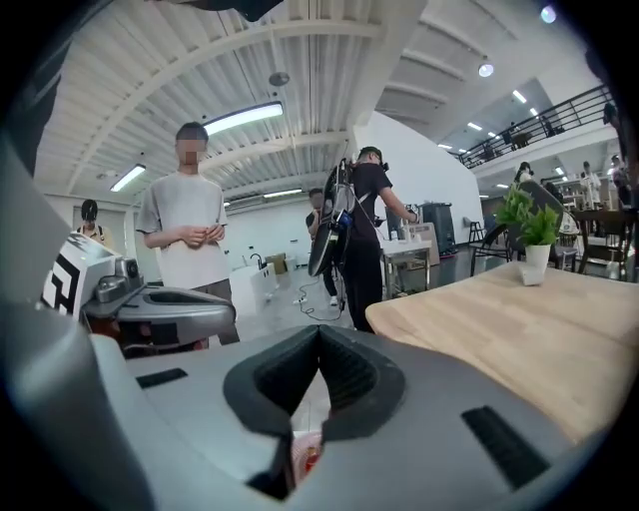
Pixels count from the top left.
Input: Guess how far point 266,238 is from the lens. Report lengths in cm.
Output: 519.6 cm
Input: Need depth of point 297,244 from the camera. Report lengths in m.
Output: 5.302 m
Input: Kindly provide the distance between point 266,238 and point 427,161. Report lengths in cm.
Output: 526.6 cm
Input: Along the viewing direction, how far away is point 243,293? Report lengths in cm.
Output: 199.3 cm
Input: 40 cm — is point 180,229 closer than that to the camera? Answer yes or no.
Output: no
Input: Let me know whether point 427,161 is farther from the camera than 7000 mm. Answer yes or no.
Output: no
